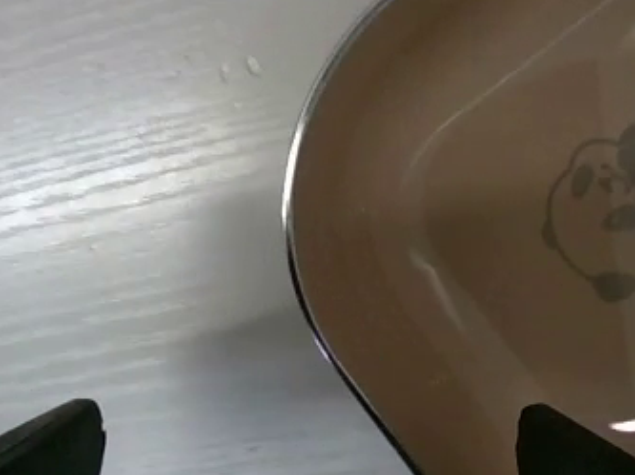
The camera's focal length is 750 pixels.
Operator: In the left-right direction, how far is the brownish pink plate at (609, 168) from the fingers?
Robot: Estimate: 6 cm right.
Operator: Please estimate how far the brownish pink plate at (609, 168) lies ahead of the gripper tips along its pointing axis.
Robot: Approximately 5 cm.
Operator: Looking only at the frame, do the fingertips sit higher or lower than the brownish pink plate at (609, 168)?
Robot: In the frame, the fingertips appear lower than the brownish pink plate at (609, 168).
